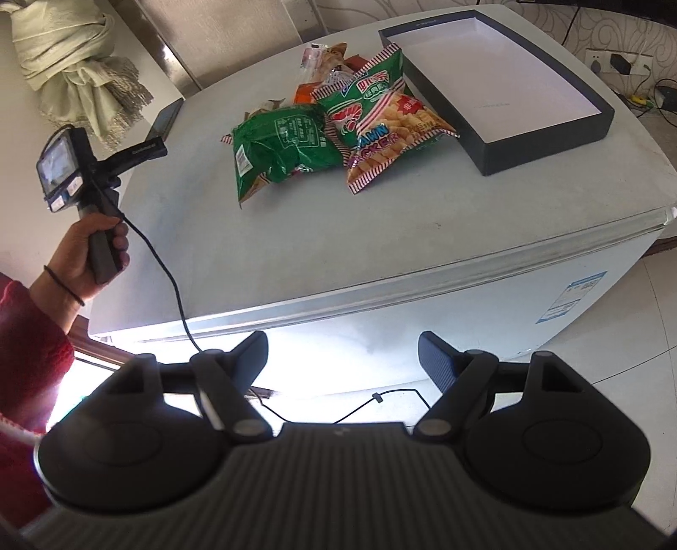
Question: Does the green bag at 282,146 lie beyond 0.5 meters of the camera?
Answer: no

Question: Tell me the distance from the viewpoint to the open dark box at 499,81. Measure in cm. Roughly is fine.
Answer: about 31 centimeters

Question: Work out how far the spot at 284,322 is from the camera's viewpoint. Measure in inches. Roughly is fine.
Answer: about 12 inches

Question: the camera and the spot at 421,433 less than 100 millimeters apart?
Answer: yes

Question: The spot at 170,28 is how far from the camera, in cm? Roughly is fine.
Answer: about 47 centimeters

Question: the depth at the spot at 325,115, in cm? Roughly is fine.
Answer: about 30 centimeters

